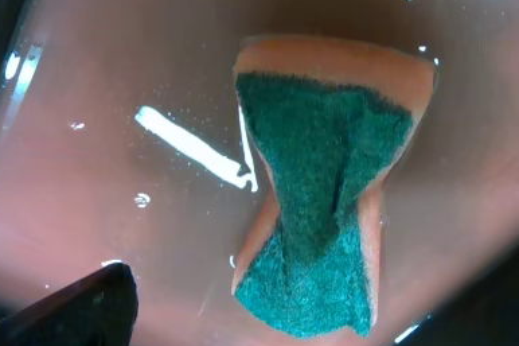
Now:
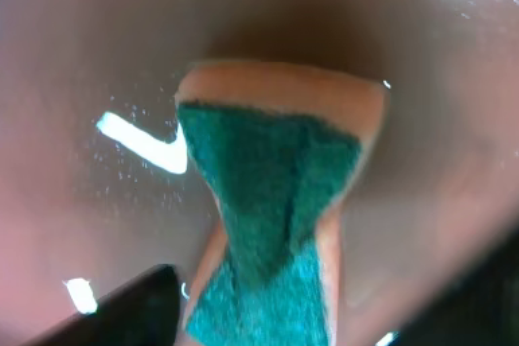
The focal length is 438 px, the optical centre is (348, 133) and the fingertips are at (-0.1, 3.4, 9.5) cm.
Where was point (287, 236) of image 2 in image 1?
[334, 206]
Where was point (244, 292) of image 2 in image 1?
[293, 261]
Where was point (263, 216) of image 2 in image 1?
[315, 184]
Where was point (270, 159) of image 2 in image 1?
[324, 128]
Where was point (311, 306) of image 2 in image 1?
[354, 278]
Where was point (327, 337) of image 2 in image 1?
[369, 309]
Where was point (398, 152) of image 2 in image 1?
[442, 134]
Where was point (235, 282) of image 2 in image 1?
[285, 250]
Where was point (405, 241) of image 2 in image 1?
[444, 222]
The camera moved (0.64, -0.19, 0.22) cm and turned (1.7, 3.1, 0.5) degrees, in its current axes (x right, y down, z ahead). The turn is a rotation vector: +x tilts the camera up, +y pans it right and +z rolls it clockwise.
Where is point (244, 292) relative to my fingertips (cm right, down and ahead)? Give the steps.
In image 1: (293, 261)
Lens distortion: small
Corrected for the turn = (293, 261) rotated by (-1.7, -3.1, -0.5) degrees = (269, 277)
Parallax in x = 269 - 244 = 25 px
Pixels from centre = 269 - 348 = -79 px
Depth = (focal length · move right - pixels from centre · move ahead) / parallax = (438 · 0.64 - (-79) · 0.22) / 25 = (280.32 - (-17.38)) / 25 = 297.7 / 25 = 11.9 cm
Right of the camera = (x - centre x) · depth / focal length = (244 - 348) · 11.9 / 438 = -2.8 cm
Down from the camera = (y - centre y) · depth / focal length = (292 - 133) · 11.9 / 438 = 4.3 cm
Offset = (right, down, depth) - fingertips = (-2.8, 4.3, 11.9) - (-0.1, 3.4, 9.5) = (-2.7, 0.9, 2.4) cm
Between the fingers? no
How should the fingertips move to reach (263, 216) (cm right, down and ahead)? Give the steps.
In image 1: (315, 184)
Lens distortion: small
Corrected for the turn = (315, 184) rotated by (-1.7, -3.1, -0.5) degrees = (291, 198)
Parallax in x = 291 - 263 = 28 px
Pixels from centre = 291 - 348 = -57 px
Depth = (focal length · move right - pixels from centre · move ahead) / parallax = (438 · 0.64 - (-57) · 0.22) / 28 = (280.32 - (-12.54)) / 28 = 292.86 / 28 = 10.5 cm
Right of the camera = (x - centre x) · depth / focal length = (263 - 348) · 10.5 / 438 = -2.0 cm
Down from the camera = (y - centre y) · depth / focal length = (216 - 133) · 10.5 / 438 = 2.0 cm
Offset = (right, down, depth) - fingertips = (-2.0, 2.0, 10.5) - (-0.1, 3.4, 9.5) = (-1.9, -1.4, 1.0) cm
Between the fingers? maybe
